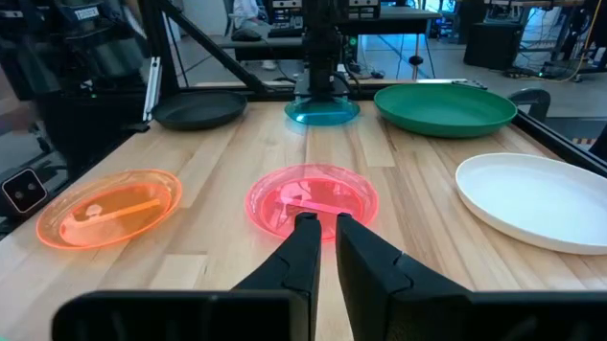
**Question:** What's the camera's distance to pixel [23, 316]? In millimeters, please.
**Answer:** 261

**Question:** What's the camera's distance to pixel [440, 95]? In millimeters, please.
**Answer:** 675

**Question:** What's the camera's distance to pixel [570, 17]? In millimeters, please.
**Answer:** 3804

**Question:** What's the camera's distance to pixel [225, 45]? In millimeters, please.
**Answer:** 1128

